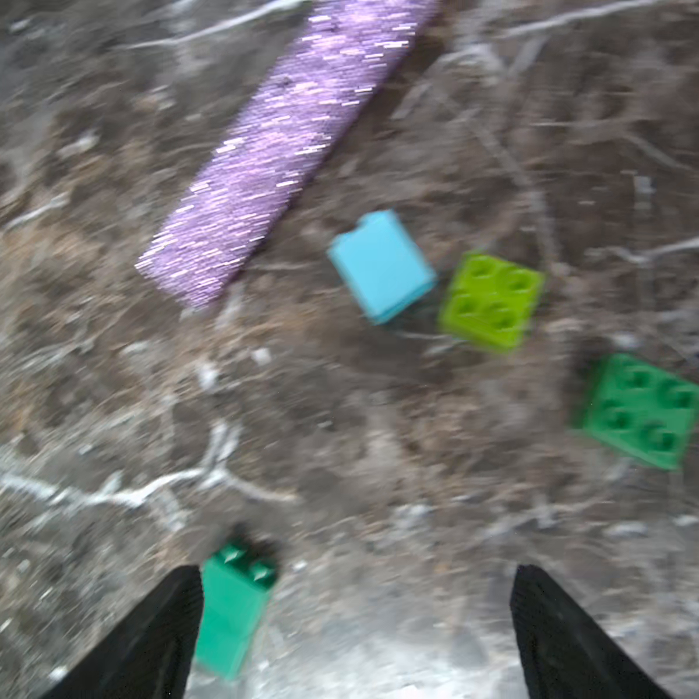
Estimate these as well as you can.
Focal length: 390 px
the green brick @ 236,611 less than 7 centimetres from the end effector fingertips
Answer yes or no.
No.
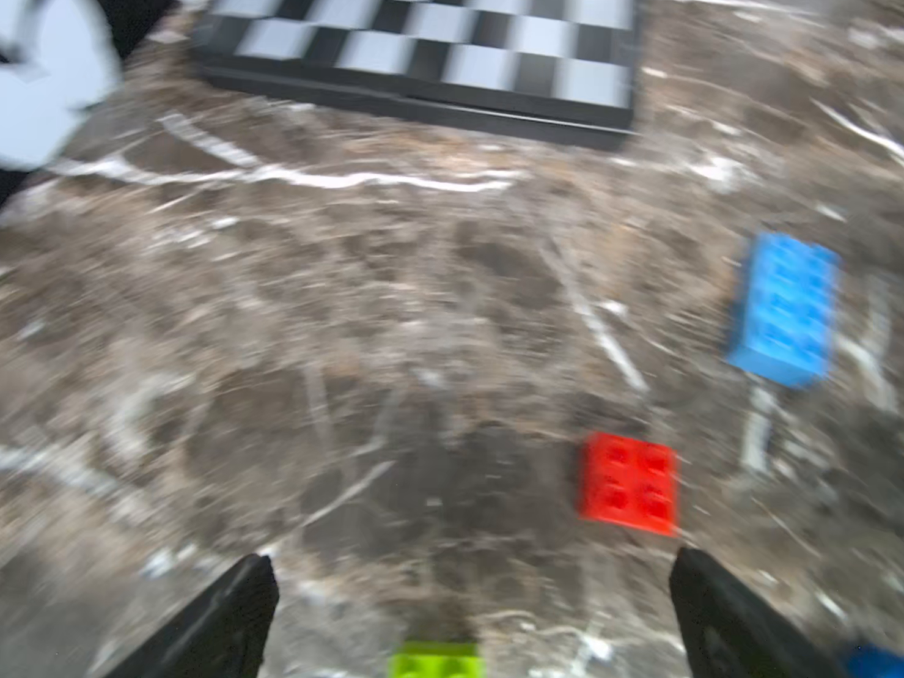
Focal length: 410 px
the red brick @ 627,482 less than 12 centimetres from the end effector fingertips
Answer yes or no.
Yes.
